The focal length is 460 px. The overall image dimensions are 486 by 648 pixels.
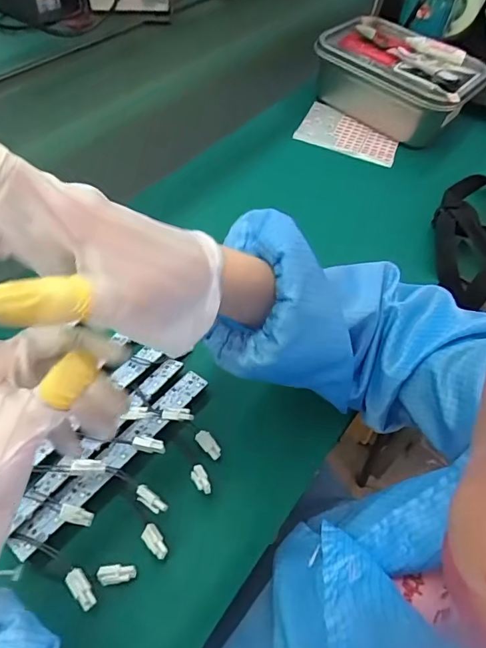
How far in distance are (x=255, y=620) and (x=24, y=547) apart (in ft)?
0.625

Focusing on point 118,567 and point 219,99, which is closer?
point 118,567

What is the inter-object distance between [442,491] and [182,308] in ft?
0.600

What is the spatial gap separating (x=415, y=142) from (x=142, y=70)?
1.661ft

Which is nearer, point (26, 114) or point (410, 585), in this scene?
point (410, 585)

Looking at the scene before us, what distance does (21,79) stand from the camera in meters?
0.753

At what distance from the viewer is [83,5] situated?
34.83 inches

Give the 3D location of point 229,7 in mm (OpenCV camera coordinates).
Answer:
(-33, -761, 1081)

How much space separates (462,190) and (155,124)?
55.7cm

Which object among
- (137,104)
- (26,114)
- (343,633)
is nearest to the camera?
(343,633)

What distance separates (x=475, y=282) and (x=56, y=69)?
737 millimetres

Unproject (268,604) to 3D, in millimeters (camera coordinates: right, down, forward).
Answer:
(22, 233, 392)

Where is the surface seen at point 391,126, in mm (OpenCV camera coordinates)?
(235, -313, 715)

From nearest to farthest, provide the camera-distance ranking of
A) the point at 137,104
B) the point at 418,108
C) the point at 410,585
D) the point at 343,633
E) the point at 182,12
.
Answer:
the point at 343,633, the point at 410,585, the point at 418,108, the point at 137,104, the point at 182,12

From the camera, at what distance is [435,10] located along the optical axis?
32.11 inches

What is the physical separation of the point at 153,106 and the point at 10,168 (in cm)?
73.1

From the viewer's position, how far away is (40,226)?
7.85 inches

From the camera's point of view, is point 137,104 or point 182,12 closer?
point 137,104

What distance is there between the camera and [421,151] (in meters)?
0.717

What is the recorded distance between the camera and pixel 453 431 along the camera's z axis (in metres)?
0.336

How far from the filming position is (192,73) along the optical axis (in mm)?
857

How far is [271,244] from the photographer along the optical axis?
0.287 metres

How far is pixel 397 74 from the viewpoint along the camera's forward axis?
67.7cm
